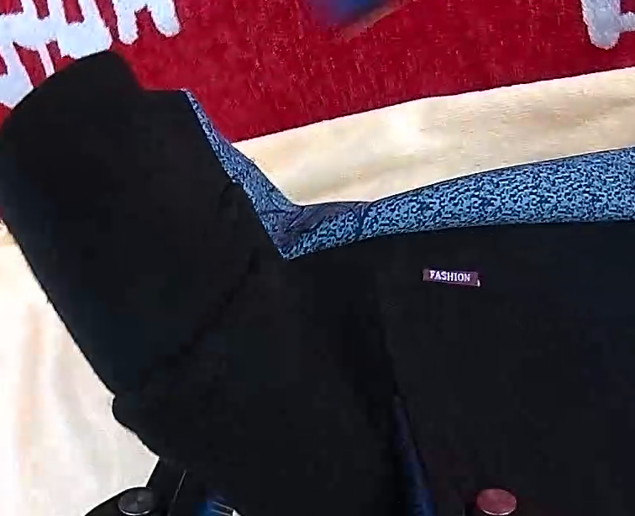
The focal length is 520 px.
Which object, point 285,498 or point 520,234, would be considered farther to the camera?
point 520,234

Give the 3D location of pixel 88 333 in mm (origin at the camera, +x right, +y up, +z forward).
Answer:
(-34, -11, 72)

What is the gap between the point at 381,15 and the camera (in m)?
0.234

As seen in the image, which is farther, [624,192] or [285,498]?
[624,192]

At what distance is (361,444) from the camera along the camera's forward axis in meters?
0.100

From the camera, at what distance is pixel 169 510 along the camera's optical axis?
0.263ft

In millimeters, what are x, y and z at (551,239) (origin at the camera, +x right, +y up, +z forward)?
(98, 8, 202)

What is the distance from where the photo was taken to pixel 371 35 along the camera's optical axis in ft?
0.791

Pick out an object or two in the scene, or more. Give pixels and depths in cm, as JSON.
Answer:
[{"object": "cream cloth", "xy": [45, 436], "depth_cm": 24.6}]

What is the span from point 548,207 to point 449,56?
0.094 metres

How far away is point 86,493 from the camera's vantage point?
0.713ft

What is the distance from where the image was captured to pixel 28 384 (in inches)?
10.73

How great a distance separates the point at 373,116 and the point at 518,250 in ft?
0.367

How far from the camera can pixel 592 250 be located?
0.195 m

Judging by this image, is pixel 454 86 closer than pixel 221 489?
No

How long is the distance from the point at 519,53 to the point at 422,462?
218 millimetres

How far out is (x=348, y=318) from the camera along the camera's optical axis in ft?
0.634

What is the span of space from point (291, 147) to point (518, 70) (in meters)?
0.131
